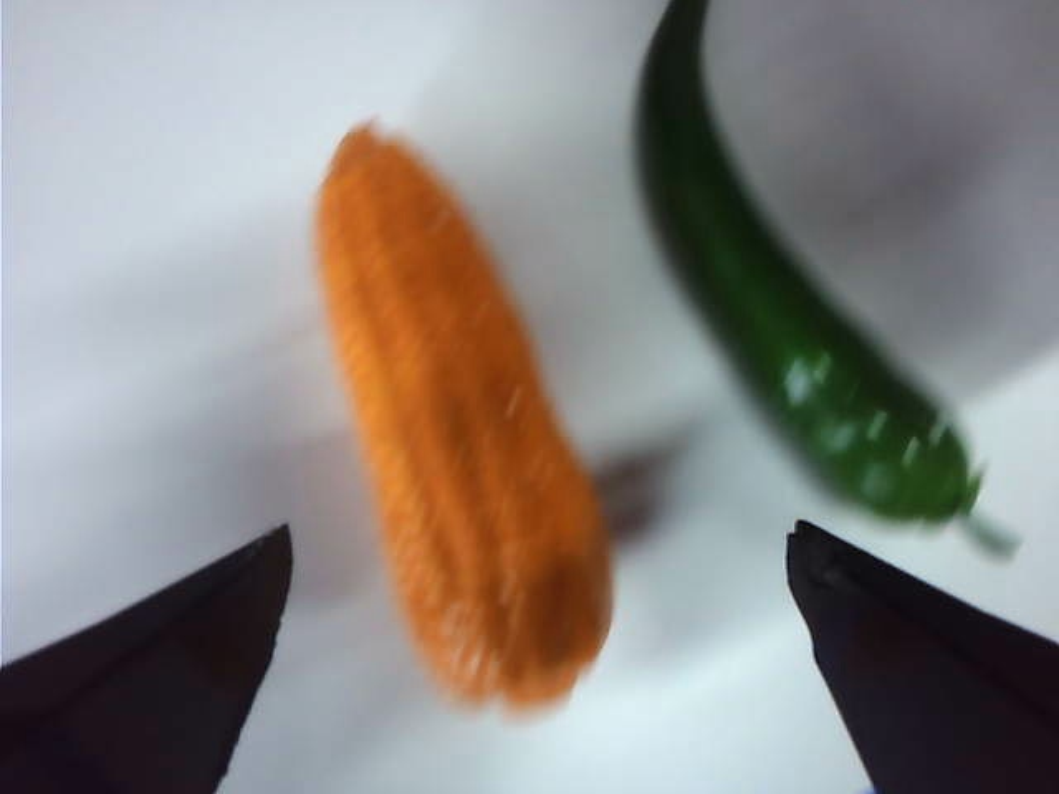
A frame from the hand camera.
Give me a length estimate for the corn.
131 mm.
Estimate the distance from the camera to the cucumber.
183 mm.
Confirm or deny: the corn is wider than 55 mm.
No.
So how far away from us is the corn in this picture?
151 mm.
